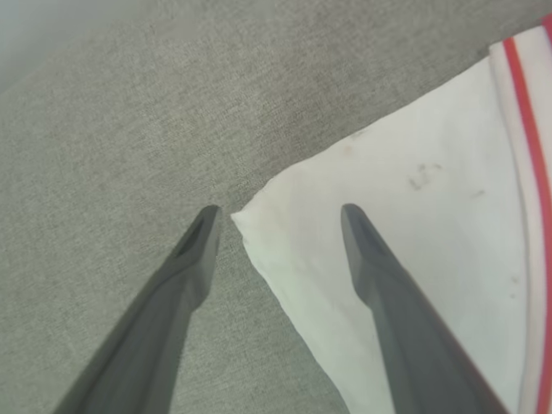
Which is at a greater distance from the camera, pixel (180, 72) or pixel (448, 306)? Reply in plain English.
Of pixel (180, 72) and pixel (448, 306), the camera is farther from pixel (180, 72).
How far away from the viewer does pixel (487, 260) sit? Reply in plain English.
Seen from the camera, pixel (487, 260) lies at a depth of 11.3 cm.
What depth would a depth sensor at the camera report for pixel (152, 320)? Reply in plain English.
The distance between the lens and pixel (152, 320) is 6.8 cm.
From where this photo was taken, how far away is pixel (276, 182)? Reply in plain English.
The estimated depth of pixel (276, 182) from the camera is 13.1 cm.
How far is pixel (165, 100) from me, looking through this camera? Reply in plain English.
Pixel (165, 100) is at a depth of 14.9 cm.
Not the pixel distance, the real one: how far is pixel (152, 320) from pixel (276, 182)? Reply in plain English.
The distance of pixel (152, 320) from pixel (276, 182) is about 7.7 cm.
